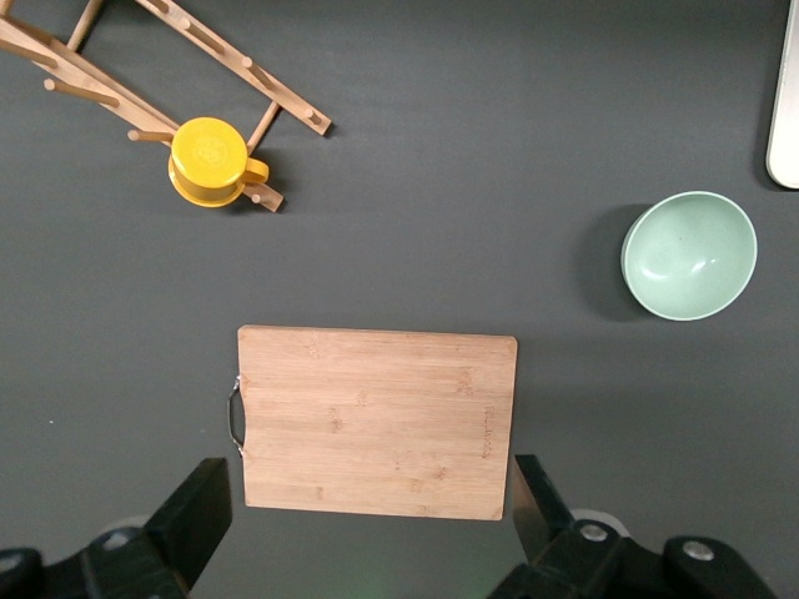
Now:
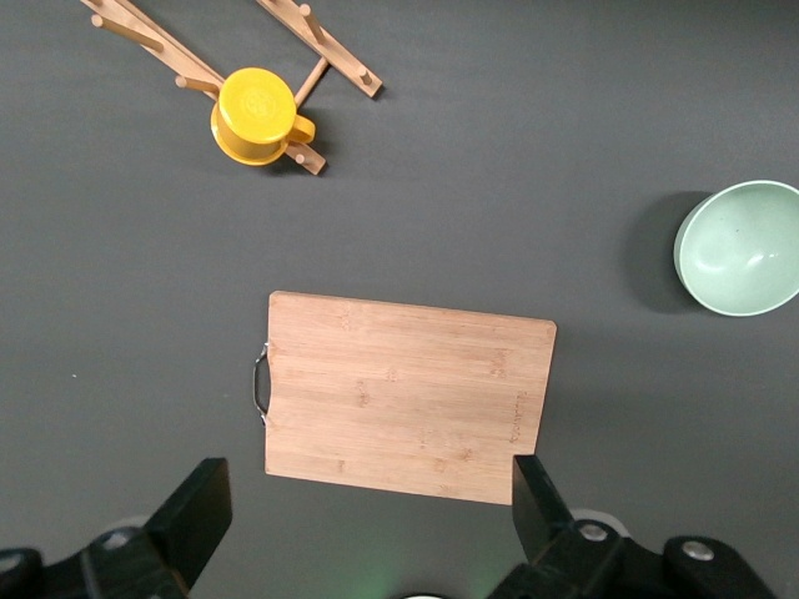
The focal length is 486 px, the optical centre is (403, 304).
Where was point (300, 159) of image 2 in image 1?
[256, 198]
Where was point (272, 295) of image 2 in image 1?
[241, 329]
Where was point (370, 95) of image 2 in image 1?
[320, 133]
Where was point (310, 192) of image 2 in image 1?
[270, 228]
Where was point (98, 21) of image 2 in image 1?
[50, 85]
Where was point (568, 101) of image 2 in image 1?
[509, 127]
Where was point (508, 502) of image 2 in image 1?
[488, 516]
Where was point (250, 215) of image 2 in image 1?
[214, 254]
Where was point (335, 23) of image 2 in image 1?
[284, 68]
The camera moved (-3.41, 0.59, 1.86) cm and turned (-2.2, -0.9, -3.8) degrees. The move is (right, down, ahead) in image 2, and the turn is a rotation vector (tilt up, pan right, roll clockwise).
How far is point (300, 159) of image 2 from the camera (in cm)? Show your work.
Match in image 1: (256, 198)
Lens distortion: small
With the camera's turn undone = (256, 198) rotated by (2.2, 0.9, 3.8) degrees = (271, 169)
Disparity in x = 271 − 300 = -29 px
Pixels from centre = 271 − 403 = -132 px
Depth = (focal length × move right − pixels from centre × move ahead) ÷ disparity = (486 × (-3.41) − (-132) × 1.86) ÷ (-29) = (-1657.26 − (-245.52)) ÷ (-29) = -1411.74 ÷ (-29) = 48.7 cm
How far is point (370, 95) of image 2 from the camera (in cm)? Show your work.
Match in image 1: (320, 133)
Lens distortion: small
With the camera's turn undone = (320, 133) rotated by (2.2, 0.9, 3.8) degrees = (339, 107)
Disparity in x = 339 − 370 = -31 px
Pixels from centre = 339 − 403 = -64 px
Depth = (focal length × move right − pixels from centre × move ahead) ÷ disparity = (486 × (-3.41) − (-64) × 1.86) ÷ (-31) = (-1657.26 − (-119.04)) ÷ (-31) = -1538.22 ÷ (-31) = 49.6 cm
